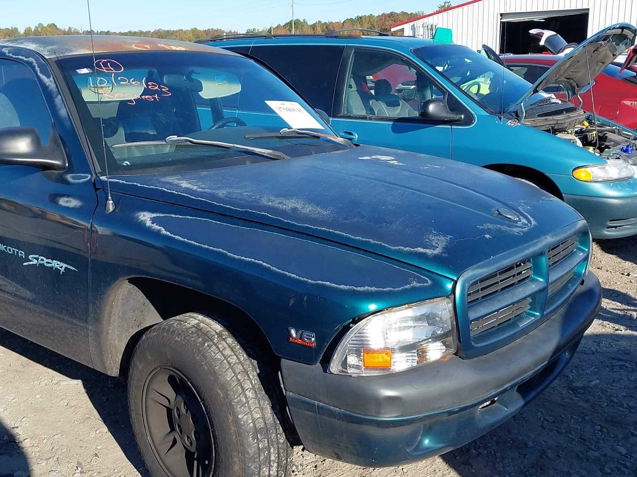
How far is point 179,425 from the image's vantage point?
2721 millimetres

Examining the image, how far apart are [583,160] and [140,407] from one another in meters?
4.09

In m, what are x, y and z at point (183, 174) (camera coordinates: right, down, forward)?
(-0.58, -0.28, 2.98)

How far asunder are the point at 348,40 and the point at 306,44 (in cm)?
41

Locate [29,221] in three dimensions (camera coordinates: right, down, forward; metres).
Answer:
(-1.29, -0.07, 3.05)

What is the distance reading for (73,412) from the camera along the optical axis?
362 cm

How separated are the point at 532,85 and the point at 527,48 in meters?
27.4

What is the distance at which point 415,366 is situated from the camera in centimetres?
234

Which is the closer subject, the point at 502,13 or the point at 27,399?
the point at 27,399

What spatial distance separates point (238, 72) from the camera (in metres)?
3.91

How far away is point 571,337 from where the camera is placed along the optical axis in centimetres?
293

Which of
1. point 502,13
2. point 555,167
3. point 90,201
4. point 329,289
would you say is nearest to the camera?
point 329,289

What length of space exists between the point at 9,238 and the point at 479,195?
6.97 feet

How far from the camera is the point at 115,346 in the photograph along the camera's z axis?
292 cm

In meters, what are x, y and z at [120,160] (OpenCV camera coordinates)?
(-0.86, -0.34, 3.00)

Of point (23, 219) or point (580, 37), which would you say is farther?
point (580, 37)

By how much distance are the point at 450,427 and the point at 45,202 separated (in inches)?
74.8

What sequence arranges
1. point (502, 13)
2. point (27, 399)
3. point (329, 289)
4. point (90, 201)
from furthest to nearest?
point (502, 13) > point (27, 399) > point (90, 201) > point (329, 289)

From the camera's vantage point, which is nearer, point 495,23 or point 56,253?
point 56,253

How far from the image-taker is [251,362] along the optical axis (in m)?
2.50

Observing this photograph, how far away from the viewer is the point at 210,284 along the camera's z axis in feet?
8.09

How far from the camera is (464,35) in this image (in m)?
29.1

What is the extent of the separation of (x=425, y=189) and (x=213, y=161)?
37.5 inches
